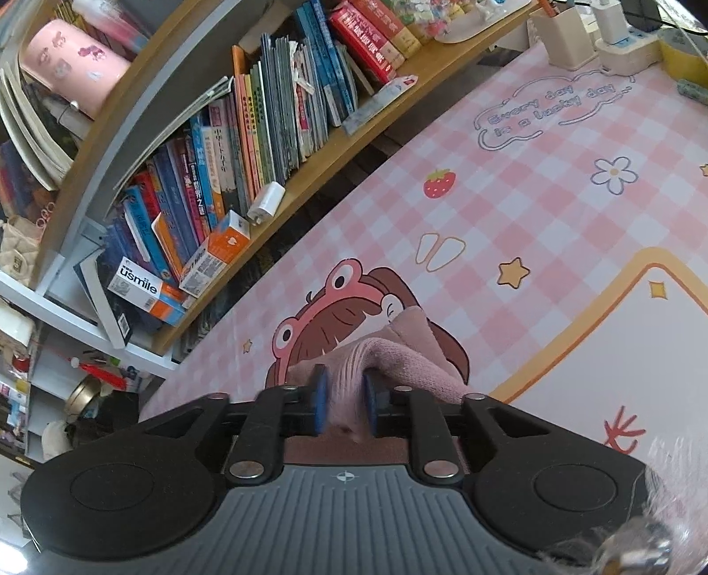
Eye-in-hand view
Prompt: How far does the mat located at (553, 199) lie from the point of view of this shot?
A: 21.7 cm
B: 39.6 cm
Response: A

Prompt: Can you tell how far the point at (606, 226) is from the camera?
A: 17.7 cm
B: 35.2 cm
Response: A

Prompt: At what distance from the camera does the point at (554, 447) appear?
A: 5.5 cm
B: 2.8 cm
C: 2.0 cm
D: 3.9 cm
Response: A

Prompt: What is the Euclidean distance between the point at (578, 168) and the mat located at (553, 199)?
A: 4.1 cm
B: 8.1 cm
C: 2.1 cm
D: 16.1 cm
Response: A

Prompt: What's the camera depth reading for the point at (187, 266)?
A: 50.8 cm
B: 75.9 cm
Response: A

